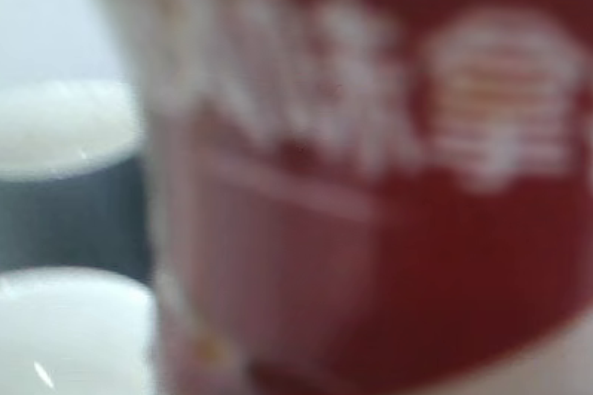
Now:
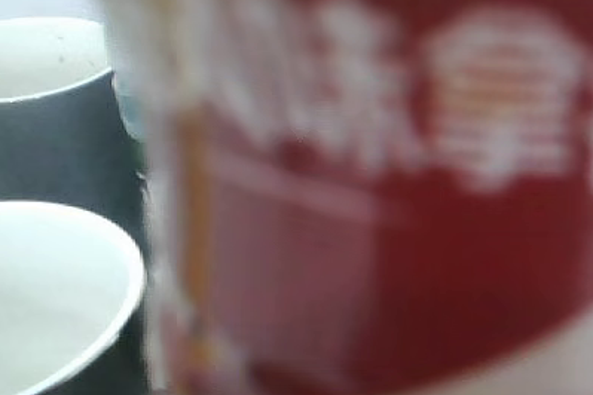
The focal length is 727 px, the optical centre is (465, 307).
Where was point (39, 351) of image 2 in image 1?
out of view
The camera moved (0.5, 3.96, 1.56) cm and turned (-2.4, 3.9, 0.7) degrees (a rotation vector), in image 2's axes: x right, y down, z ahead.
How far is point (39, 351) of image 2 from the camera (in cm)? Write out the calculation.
Same point in image 1: out of view, so can't triangulate
Depth ≈ 18.5 cm
